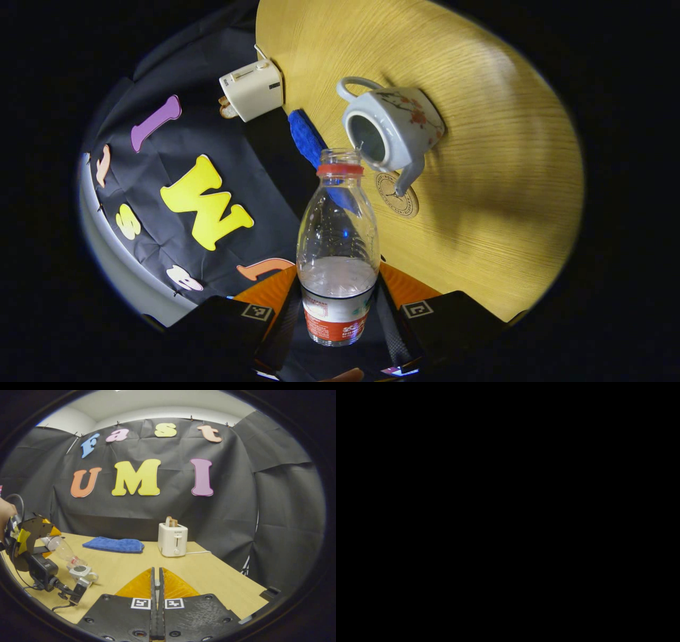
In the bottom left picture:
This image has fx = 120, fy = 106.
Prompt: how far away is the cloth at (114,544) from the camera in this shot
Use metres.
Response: 0.583 m

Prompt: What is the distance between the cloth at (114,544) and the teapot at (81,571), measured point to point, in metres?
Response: 0.370 m

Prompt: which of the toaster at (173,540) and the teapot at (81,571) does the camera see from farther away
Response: The toaster

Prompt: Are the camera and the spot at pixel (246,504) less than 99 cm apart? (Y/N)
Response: Y

